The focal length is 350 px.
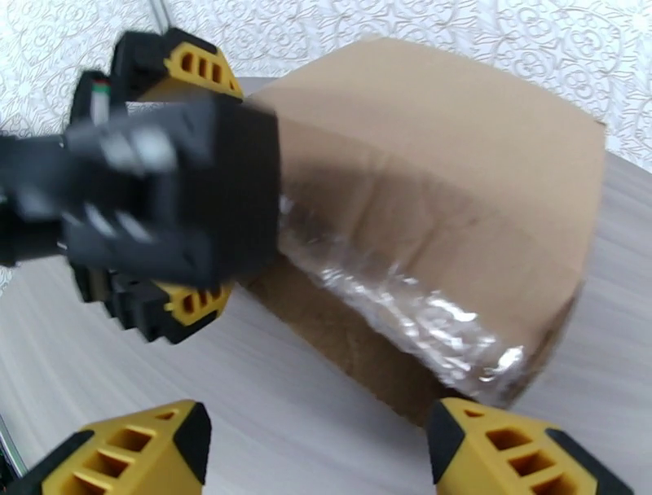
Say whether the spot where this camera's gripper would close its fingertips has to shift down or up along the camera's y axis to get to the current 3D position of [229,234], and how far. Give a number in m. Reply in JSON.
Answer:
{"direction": "up", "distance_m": 0.052}

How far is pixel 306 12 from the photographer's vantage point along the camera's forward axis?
443mm

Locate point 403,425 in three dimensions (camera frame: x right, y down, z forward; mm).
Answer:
(54, 118, 203)

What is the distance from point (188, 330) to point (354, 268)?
0.087 m

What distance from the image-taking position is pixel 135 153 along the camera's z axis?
0.211 ft

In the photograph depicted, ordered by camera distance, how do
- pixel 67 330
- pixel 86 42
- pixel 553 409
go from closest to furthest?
pixel 553 409 < pixel 67 330 < pixel 86 42

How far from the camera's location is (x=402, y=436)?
0.651 feet

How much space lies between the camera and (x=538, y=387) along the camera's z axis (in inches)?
7.75

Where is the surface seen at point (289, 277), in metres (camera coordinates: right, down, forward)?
(-0.028, 0.023, 0.289)

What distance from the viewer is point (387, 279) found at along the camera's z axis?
14.3 centimetres

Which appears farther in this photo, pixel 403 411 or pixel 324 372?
pixel 324 372

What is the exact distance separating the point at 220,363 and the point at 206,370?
1.3 centimetres

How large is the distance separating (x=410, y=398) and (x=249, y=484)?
128 millimetres

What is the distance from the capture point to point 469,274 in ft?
0.413

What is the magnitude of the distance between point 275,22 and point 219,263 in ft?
1.859

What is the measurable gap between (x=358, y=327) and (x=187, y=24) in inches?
26.42

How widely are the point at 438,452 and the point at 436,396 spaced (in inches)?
5.62

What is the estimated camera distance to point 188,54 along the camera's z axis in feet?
0.436

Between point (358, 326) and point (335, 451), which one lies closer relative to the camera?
point (335, 451)

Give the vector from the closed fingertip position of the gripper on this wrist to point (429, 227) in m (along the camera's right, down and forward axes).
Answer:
(0.042, -0.058, 0.048)

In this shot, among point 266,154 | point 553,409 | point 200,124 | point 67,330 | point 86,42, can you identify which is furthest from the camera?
point 86,42

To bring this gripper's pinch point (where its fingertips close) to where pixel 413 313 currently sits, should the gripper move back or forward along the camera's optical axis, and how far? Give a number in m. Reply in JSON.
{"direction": "forward", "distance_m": 0.044}

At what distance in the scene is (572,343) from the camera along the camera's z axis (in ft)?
0.682

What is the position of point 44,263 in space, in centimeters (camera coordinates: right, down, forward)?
(-40.4, 2.0, 36.6)

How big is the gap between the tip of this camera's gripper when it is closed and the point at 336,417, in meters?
0.141

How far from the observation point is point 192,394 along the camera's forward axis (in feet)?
0.778

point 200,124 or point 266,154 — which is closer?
point 200,124
